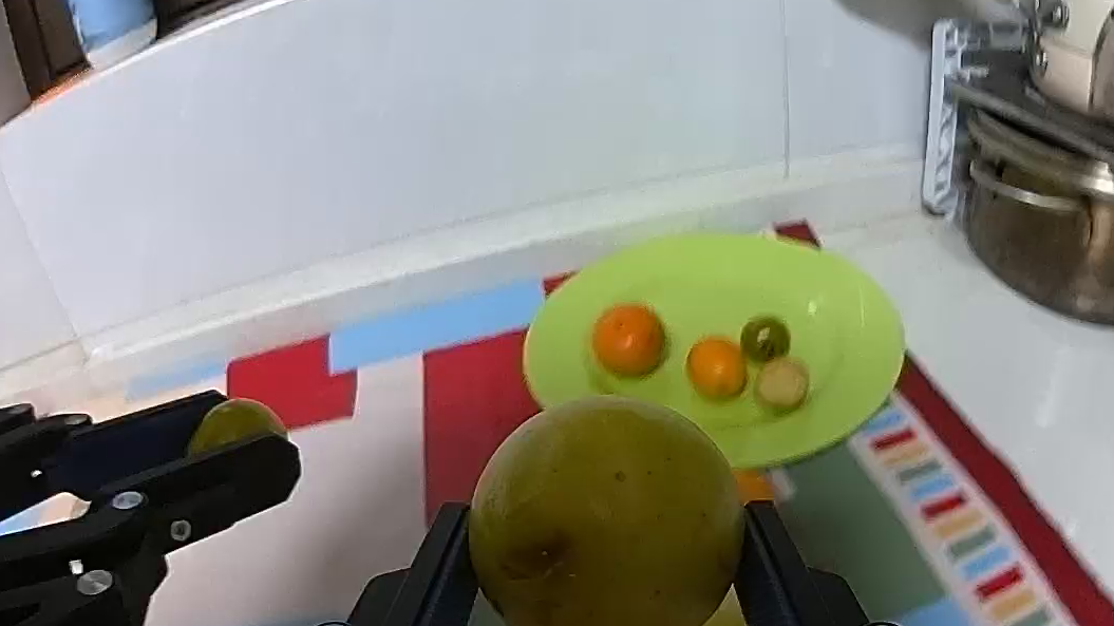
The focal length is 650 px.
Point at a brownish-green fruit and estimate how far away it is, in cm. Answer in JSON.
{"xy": [605, 526], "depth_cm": 9.4}
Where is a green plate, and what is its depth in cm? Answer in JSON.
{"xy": [704, 283], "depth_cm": 43.5}
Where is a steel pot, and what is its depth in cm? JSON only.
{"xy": [1074, 240], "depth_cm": 33.3}
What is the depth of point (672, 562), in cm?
9.6
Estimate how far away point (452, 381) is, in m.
0.399
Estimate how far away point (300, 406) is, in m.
0.395
